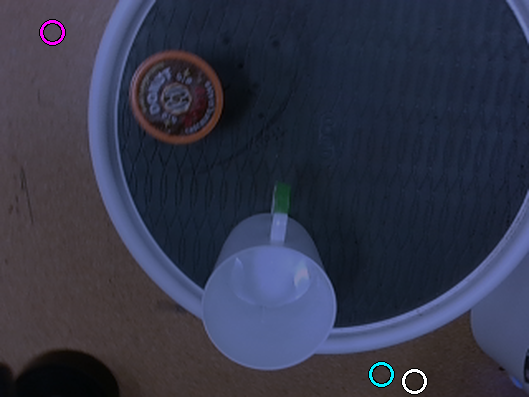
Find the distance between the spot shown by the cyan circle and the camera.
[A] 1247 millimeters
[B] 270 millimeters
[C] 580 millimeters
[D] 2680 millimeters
[C]
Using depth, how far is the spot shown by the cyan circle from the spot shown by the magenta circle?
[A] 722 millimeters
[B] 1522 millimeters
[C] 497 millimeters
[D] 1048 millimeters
[C]
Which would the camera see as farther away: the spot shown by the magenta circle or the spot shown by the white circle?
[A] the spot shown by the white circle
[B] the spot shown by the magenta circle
[A]
